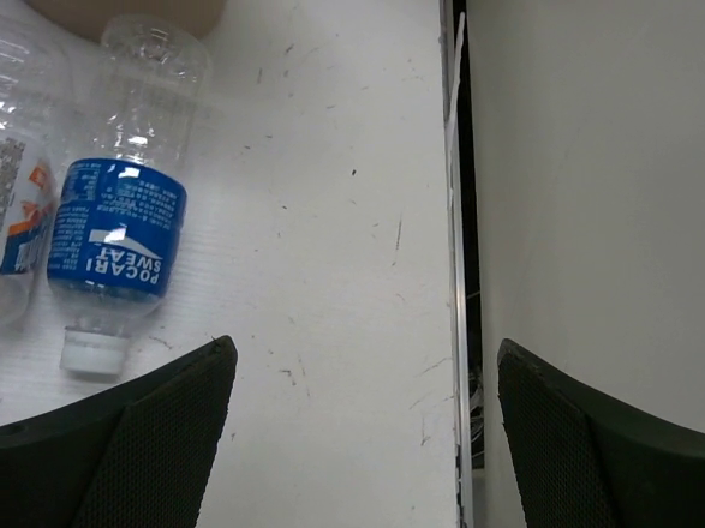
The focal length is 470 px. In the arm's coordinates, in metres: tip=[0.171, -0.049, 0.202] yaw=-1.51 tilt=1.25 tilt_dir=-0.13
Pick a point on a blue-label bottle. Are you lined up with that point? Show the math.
Blue-label bottle: at (119, 234)
Going straight down, the gripper lands at: (232, 397)
Error right in the picture ≈ -0.080 m
Error up in the picture ≈ 0.076 m
Picture right, in the arm's axes = (cos(yaw), sin(yaw)) = (cos(-1.51), sin(-1.51)) = (0.061, -0.998)
Picture up, in the arm's axes = (-sin(yaw), cos(yaw)) = (0.998, 0.061)
Move = error right × picture right + error up × picture up = -0.080 × (0.061, -0.998) + 0.076 × (0.998, 0.061) = (0.071, 0.084) m
Target = tip + move = (0.171, -0.049) + (0.071, 0.084) = (0.242, 0.035) m
Length of the move = √(0.071² + 0.084²) = 0.110 m
Lined up (within 0.02 m)? 0.110 ≥ 0.02, so no
